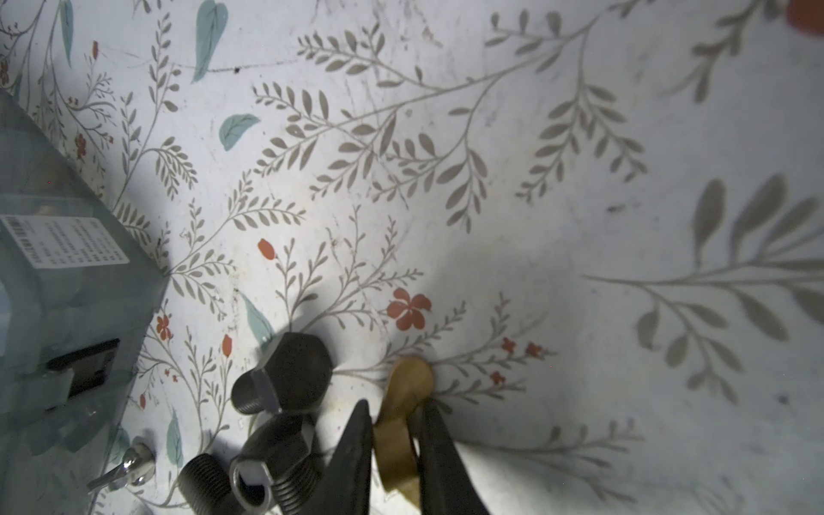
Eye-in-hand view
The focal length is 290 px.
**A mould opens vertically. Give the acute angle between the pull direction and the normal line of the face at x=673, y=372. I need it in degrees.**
0°

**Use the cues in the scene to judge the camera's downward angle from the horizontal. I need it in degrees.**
69°

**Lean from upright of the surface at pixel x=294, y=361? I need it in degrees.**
16°

